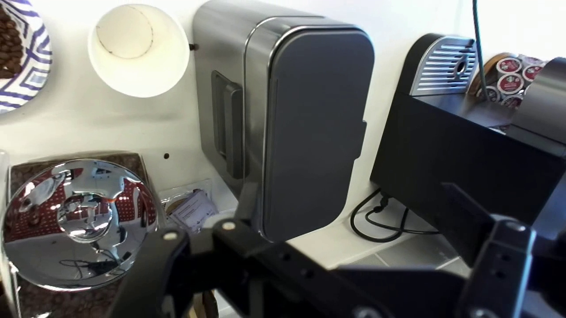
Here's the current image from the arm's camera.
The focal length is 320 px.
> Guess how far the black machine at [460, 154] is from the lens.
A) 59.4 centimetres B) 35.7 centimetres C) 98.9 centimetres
A
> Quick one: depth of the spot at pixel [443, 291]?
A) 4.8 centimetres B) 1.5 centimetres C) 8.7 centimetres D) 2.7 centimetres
C
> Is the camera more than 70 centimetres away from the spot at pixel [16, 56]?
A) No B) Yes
A
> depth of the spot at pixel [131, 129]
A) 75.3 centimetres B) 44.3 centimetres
B
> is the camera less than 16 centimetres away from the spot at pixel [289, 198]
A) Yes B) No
B
